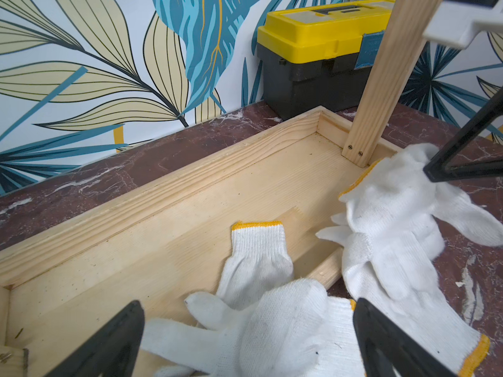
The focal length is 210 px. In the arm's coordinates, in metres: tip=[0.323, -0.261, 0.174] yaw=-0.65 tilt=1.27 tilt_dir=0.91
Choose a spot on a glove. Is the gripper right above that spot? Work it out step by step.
Glove: pixel (265, 339)
Where the gripper would land: (246, 352)
Offset right in the picture ≈ 0.014 m
Offset up in the picture ≈ 0.007 m
Picture right, in the arm's axes = (cos(yaw), sin(yaw)) = (cos(-0.65), sin(-0.65)) = (0.796, -0.605)
Picture up, in the arm's axes = (-sin(yaw), cos(yaw)) = (0.605, 0.796)
Move = offset right × picture right + offset up × picture up = 0.014 × (0.796, -0.605) + 0.007 × (0.605, 0.796) = (0.015, -0.003) m
Goal = tip + move = (0.323, -0.261) + (0.015, -0.003) = (0.338, -0.264) m
Length of the move = √(0.015² + (-0.003)²) = 0.015 m
Lined up (within 0.02 m)? 0.015 < 0.02, so yes
